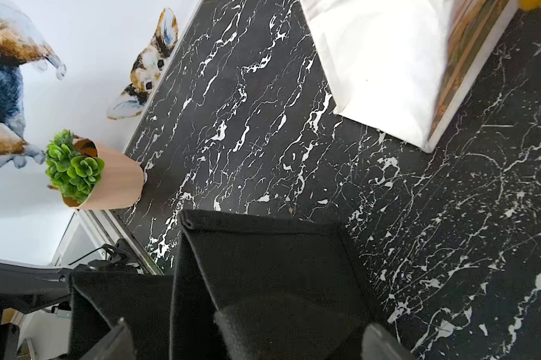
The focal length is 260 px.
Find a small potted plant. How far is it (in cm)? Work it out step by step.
Location: (98, 179)
Opposite edges: (77, 208), (104, 147)
Size in pixels = sqrt((104 - 77)^2 + (208 - 147)^2) = 67 px
Actual size: about 12.4 cm
Depth = focal length * actual size / size in pixels = 260 * 12.4 / 67 = 48.1 cm
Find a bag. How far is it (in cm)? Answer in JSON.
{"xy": [409, 14], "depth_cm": 19.3}
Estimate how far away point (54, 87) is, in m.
0.562
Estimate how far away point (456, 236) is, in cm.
31.9
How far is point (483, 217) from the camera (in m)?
0.310
